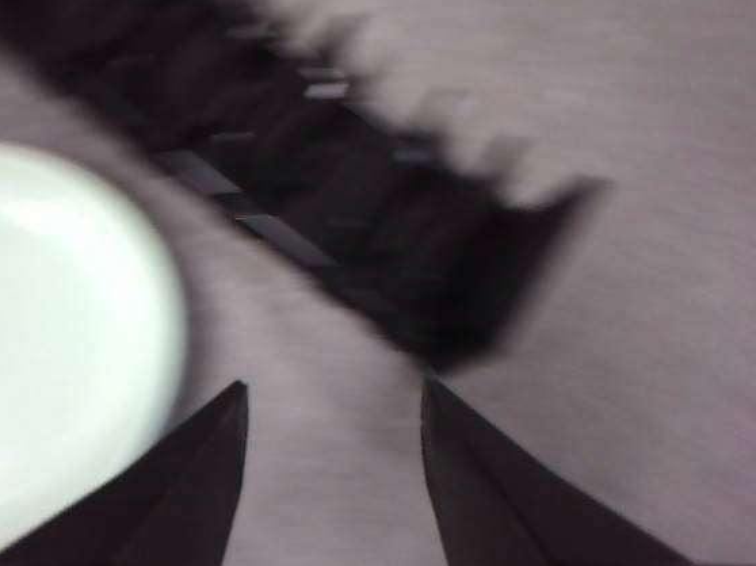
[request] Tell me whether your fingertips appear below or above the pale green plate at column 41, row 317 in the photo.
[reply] below
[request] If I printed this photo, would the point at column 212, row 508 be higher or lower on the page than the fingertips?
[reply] lower
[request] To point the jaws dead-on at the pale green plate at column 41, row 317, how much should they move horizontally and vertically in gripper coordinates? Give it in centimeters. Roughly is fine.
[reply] 15 cm left, then 7 cm down
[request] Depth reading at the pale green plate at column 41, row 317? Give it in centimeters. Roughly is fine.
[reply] approx. 31 cm
